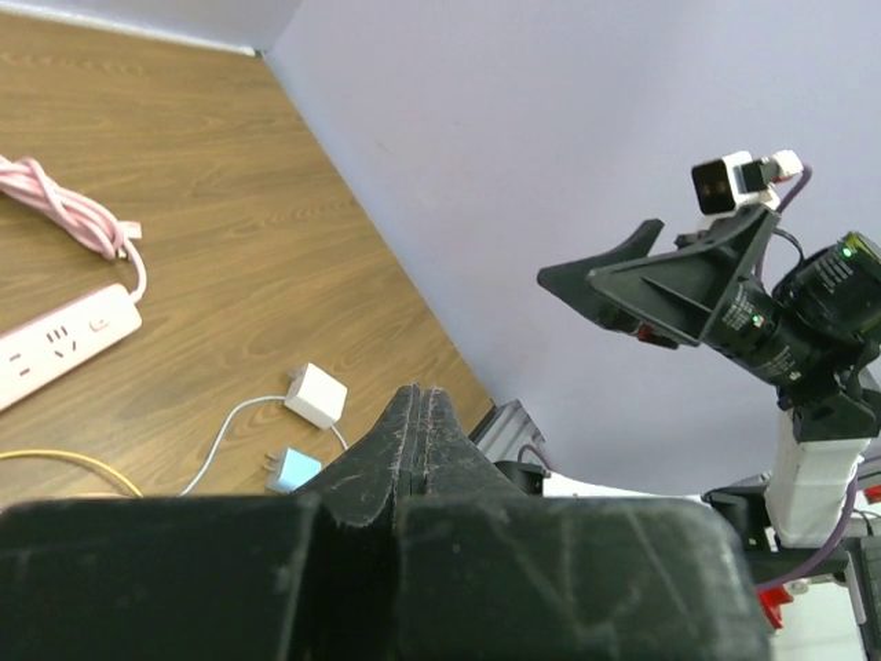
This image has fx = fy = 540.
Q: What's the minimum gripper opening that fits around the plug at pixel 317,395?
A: Approx. 2.6 inches
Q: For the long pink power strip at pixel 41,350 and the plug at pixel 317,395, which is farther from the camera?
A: The plug
